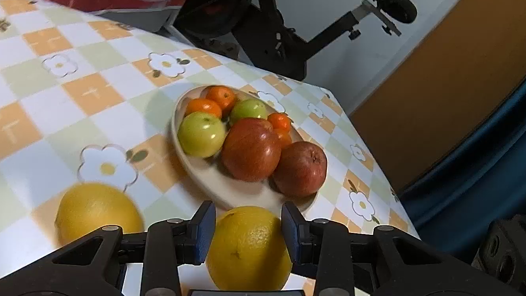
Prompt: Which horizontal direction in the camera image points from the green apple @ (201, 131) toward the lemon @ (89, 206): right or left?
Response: left

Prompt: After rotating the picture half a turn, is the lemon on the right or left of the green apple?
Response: right

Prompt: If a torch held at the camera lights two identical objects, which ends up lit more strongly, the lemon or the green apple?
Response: the lemon

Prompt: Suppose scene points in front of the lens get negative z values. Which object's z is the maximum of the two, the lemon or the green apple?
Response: the lemon

